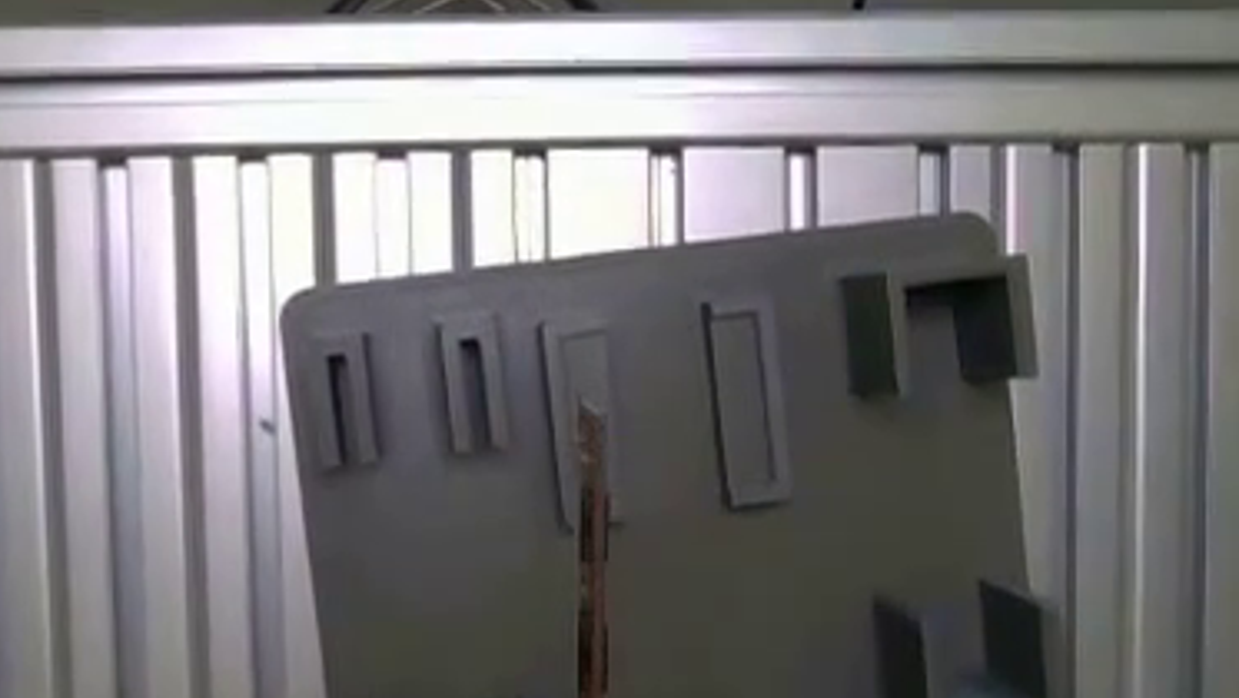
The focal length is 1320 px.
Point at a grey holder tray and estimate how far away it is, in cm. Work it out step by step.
Position in the image: (832, 656)
Edges: (324, 646), (1025, 579)
Size in the image = √((1025 - 324)² + (646 - 579)²) = 704 px
Real size ≈ 20.5 cm
Distance = focal length · real size / size in the image = 1320 · 20.5 / 704 = 38.4 cm
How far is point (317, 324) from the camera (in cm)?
36.7
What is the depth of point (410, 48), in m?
0.373
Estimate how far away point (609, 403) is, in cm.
36.8
